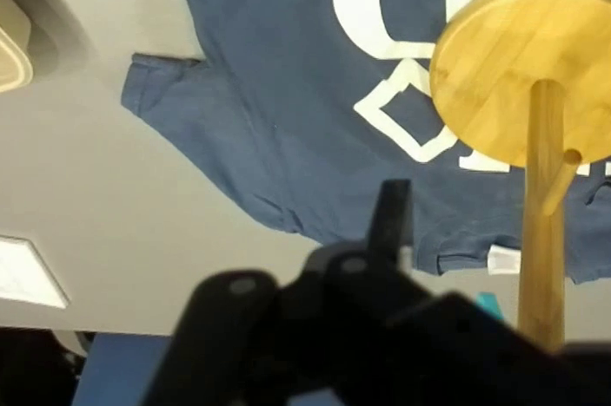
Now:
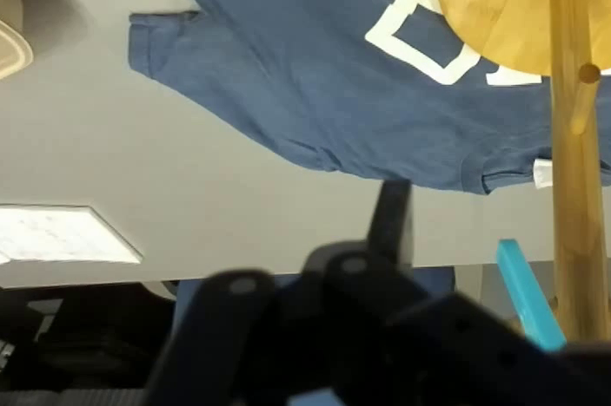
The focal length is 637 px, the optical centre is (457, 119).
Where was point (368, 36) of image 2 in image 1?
[357, 107]
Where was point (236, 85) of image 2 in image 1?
[219, 135]
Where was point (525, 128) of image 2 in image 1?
[486, 214]
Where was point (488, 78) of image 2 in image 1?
[461, 161]
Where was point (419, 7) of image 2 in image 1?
[410, 86]
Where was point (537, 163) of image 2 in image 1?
[493, 249]
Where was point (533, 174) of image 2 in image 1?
[487, 260]
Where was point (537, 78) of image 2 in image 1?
[506, 167]
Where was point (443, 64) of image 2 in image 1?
[421, 142]
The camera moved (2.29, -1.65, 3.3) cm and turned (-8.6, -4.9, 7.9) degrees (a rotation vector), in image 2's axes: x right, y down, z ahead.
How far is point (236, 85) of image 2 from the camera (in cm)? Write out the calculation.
Match in image 1: (219, 135)
Lens distortion: small
With the camera's turn undone = (219, 135) rotated by (8.6, 4.9, -7.9) degrees = (276, 68)
Parallax in x = 276 - 236 = 40 px
Pixels from centre = 276 - 457 = -181 px
Depth = (focal length · move right - pixels from centre · move ahead) / parallax = (637 · 2.29 - (-181) · 3.3) / 40 = (1458.73 - (-597.3)) / 40 = 2056.03 / 40 = 51.4 cm
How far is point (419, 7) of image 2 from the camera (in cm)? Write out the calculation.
Match in image 1: (410, 86)
Lens distortion: small
With the camera's turn undone = (410, 86) rotated by (8.6, 4.9, -7.9) degrees = (453, -8)
Parallax in x = 453 - 419 = 34 px
Pixels from centre = 453 - 457 = -4 px
Depth = (focal length · move right - pixels from centre · move ahead) / parallax = (637 · 2.29 - (-4) · 3.3) / 34 = (1458.73 - (-13.2)) / 34 = 1471.93 / 34 = 43.3 cm
